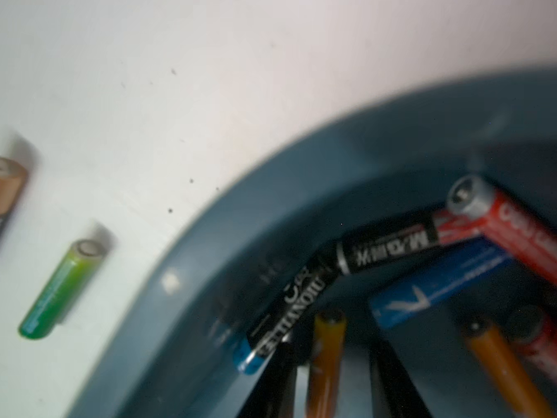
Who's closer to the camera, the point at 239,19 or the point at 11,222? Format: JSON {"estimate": "point at 239,19"}
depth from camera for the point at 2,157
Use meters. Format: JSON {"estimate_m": 0.116}
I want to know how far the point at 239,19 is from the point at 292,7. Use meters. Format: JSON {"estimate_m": 0.016}
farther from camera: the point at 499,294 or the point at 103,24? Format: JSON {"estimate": "point at 103,24"}
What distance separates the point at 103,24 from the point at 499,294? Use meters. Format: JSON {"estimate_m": 0.145}
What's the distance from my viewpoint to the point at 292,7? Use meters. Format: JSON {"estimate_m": 0.079}
